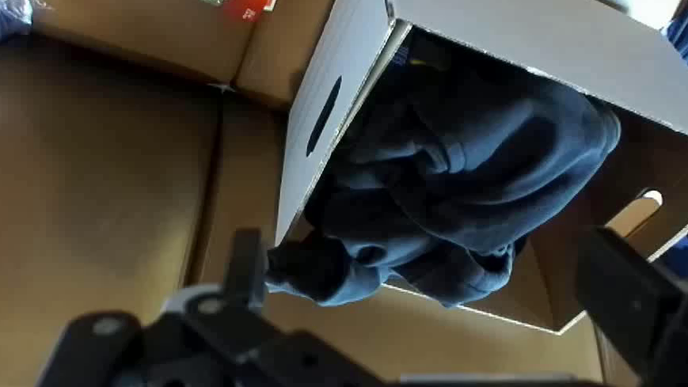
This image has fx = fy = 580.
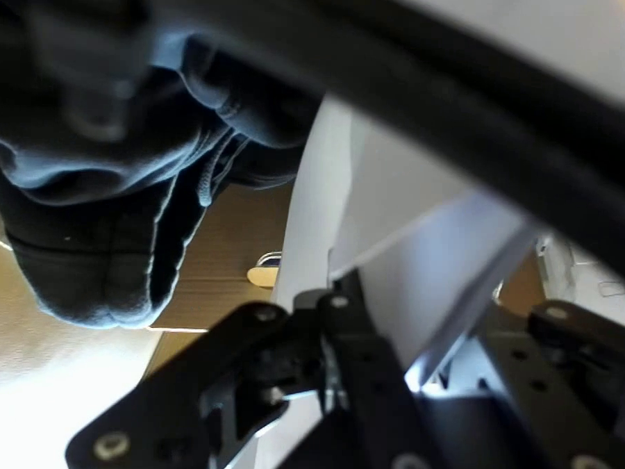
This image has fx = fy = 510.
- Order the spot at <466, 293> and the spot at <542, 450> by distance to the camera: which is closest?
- Closer: the spot at <542, 450>
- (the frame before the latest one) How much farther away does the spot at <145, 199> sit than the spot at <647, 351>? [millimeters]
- The spot at <145, 199> is farther by 519 mm.
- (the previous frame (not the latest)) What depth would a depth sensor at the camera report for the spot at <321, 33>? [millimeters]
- Depth: 754 mm.
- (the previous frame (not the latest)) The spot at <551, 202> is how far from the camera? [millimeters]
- 529 mm.
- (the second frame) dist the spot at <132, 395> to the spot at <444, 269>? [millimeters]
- Around 68 mm, point to point.
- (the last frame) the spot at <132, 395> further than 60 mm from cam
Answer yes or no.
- Yes.
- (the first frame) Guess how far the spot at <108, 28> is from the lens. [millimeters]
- It's roughly 721 mm from the lens.
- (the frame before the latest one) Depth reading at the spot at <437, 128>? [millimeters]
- Depth: 494 mm.
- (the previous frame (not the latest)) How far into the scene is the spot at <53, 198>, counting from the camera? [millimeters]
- Approximately 604 mm.
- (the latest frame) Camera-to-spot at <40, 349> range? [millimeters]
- 411 mm or so.
